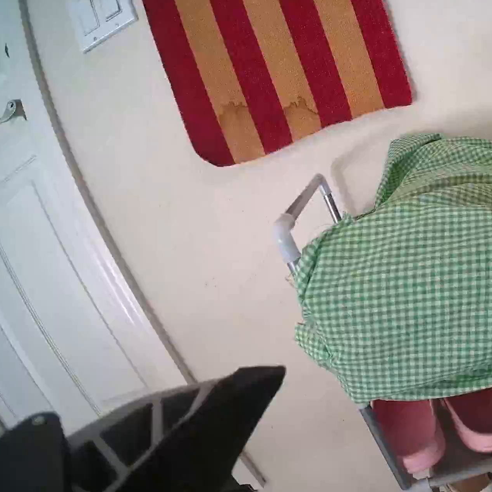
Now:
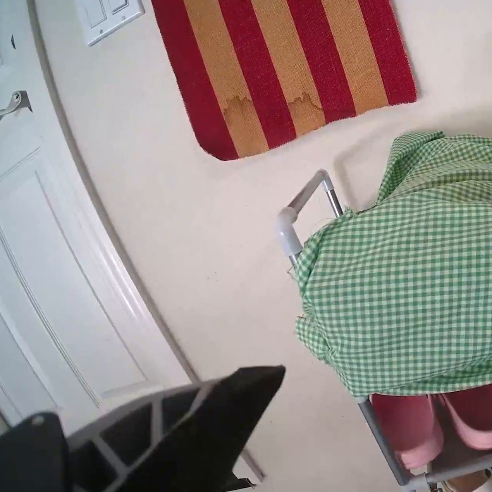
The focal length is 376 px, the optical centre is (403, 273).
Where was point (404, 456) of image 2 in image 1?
[406, 460]
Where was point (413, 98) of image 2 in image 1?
[409, 101]
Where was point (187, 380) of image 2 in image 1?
[186, 384]
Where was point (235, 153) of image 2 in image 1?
[231, 159]
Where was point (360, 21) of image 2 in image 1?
[355, 24]
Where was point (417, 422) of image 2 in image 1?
[418, 427]
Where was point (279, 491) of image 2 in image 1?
out of view
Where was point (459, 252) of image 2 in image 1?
[459, 256]
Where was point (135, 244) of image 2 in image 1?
[132, 251]
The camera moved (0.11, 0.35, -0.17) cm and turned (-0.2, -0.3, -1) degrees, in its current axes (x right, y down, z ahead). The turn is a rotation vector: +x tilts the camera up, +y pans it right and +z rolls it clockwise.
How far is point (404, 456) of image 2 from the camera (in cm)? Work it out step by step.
Match in image 1: (406, 460)
Lens distortion: too large to triangulate
Depth by eye: about 43.1 cm
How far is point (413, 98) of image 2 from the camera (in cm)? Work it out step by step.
Match in image 1: (409, 101)
Lens distortion: small
Without the rotation = (409, 101) rotated by (0.2, 0.3, 1) degrees = (414, 100)
Disparity in y = 100 - 98 = 2 px, too small to triangulate
Depth by eye: about 54.9 cm
